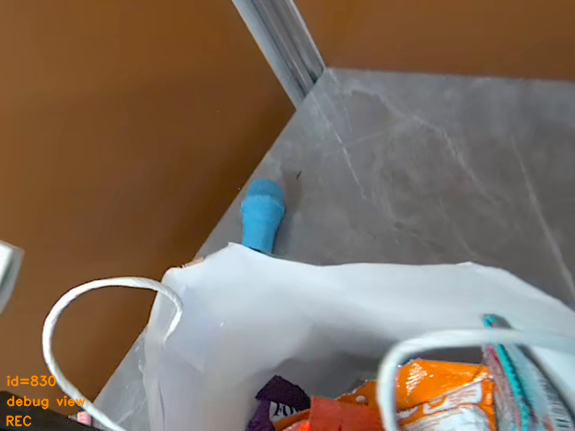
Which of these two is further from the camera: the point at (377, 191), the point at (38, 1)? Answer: the point at (377, 191)
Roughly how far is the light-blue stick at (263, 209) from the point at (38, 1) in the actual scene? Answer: 316 millimetres
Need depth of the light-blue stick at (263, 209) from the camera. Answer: 622 millimetres
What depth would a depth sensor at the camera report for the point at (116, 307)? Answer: 661 millimetres
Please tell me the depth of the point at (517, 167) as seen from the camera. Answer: 573 millimetres
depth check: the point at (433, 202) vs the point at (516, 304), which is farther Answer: the point at (433, 202)
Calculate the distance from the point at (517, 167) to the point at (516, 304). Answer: 359 millimetres
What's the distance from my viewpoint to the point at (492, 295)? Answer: 242 millimetres
